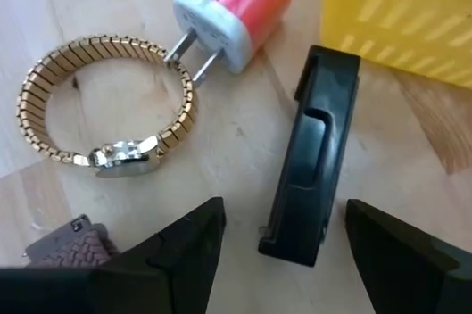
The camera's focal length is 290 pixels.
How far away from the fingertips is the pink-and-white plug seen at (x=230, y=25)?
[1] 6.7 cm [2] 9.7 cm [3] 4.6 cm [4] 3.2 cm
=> 1
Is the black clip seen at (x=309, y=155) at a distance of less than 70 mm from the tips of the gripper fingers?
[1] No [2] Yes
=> 2
